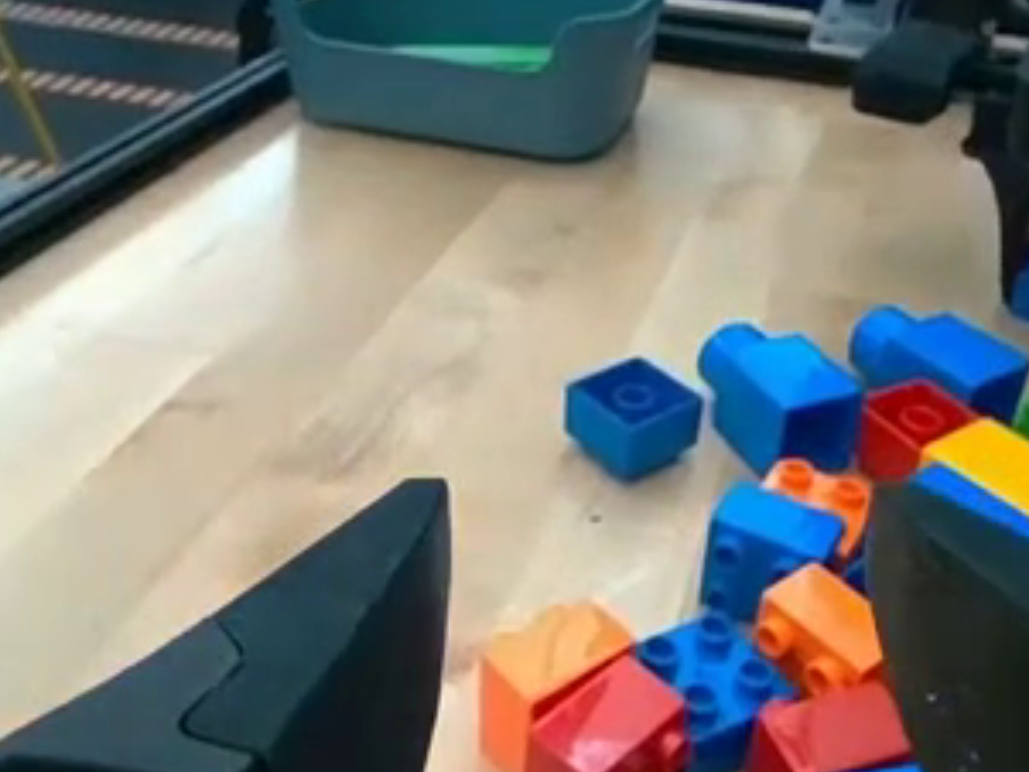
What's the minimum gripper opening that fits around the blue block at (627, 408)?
Around 3.8 cm.
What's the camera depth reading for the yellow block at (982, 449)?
Around 31.8 cm.
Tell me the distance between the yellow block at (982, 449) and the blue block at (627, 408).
Around 10.5 cm.
